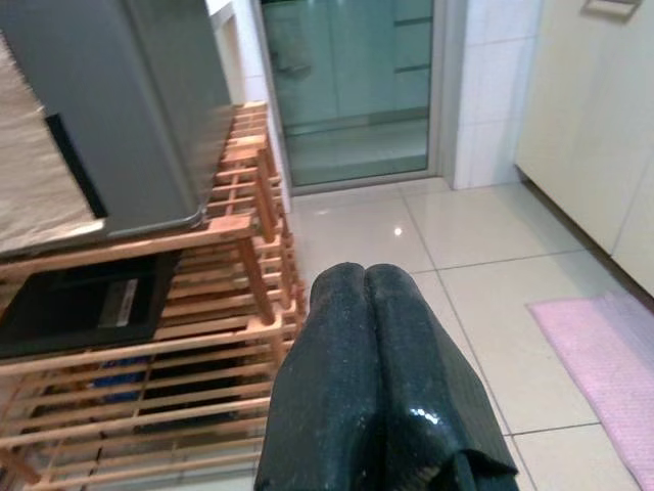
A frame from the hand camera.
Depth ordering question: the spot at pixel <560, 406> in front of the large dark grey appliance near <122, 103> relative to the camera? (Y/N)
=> N
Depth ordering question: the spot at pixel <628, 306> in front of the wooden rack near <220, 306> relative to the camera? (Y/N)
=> N
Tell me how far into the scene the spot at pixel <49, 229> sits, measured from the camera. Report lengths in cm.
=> 44.5 cm
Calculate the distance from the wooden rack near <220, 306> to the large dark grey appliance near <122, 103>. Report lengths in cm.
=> 33.6 cm
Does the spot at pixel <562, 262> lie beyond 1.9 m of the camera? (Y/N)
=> N
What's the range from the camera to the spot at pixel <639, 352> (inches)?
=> 36.0 in
